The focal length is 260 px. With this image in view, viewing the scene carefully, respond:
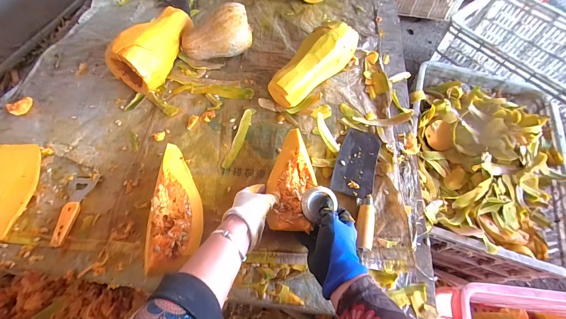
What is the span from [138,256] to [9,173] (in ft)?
1.006

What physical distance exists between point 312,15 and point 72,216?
0.806m

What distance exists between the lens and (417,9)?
125.3 centimetres

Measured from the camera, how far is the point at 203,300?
29.2cm

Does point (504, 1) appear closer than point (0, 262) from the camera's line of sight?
No

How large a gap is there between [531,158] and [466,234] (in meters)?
0.259

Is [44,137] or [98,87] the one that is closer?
[44,137]

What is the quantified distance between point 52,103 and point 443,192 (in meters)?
0.950

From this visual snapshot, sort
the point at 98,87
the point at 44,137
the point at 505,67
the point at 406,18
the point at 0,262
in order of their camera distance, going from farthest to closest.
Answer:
the point at 406,18 > the point at 505,67 > the point at 98,87 > the point at 44,137 > the point at 0,262

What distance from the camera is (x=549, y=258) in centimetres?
56.9

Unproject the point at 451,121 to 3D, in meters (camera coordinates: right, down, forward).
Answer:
(0.420, -0.094, 0.658)

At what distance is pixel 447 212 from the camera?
564 mm

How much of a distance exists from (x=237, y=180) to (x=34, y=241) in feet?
1.257

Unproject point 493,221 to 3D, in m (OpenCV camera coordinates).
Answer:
(0.453, 0.133, 0.568)

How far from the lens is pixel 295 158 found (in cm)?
53.1

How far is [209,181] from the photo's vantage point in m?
0.551

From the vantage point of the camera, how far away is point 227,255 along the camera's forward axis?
1.177ft

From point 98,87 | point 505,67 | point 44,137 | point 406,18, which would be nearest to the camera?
point 44,137

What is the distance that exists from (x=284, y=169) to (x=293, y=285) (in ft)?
0.690

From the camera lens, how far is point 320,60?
612 mm

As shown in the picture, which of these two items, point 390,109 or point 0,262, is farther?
point 390,109

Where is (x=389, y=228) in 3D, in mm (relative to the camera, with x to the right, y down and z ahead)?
(204, 132, 507)

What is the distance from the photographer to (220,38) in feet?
2.156
